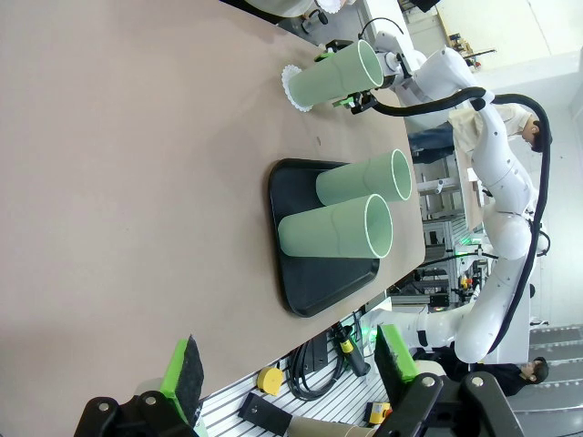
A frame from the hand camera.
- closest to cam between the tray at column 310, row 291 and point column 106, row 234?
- It's point column 106, row 234.
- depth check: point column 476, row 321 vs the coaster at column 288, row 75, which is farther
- Point column 476, row 321 is further.
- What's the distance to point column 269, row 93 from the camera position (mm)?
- Depth: 536 mm.
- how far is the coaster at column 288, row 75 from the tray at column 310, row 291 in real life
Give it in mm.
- approx 399 mm
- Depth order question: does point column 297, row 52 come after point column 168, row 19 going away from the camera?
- yep
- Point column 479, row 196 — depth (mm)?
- Estimated at 2538 mm.
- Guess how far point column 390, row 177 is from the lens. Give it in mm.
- Point column 390, row 177 sits about 493 mm away.
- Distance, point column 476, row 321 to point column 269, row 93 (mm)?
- About 765 mm.
